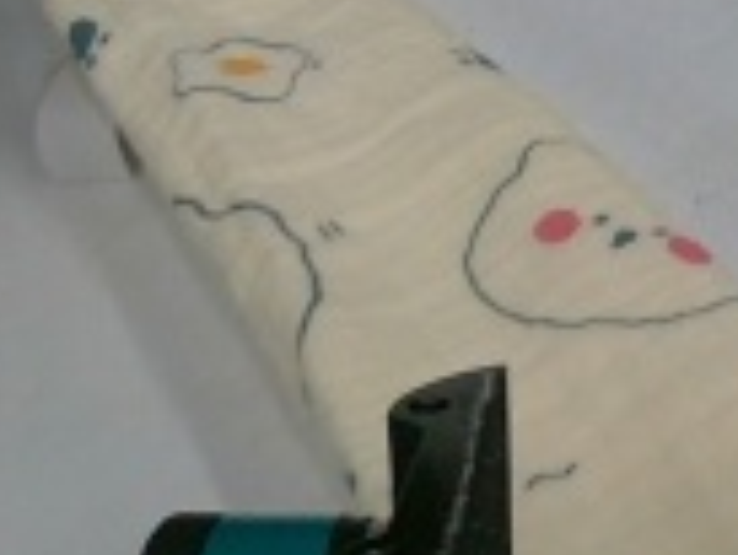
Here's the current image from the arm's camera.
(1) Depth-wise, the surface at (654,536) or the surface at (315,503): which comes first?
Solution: The surface at (654,536)
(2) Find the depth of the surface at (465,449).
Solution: Approx. 8.6 cm
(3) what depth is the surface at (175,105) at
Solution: Approx. 26.9 cm
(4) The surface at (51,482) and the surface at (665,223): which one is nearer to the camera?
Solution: The surface at (665,223)
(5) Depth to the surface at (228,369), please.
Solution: Approx. 24.4 cm
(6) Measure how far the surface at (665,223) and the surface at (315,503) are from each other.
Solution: Approx. 7.9 cm
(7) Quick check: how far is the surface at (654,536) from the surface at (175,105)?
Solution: Approx. 15.5 cm
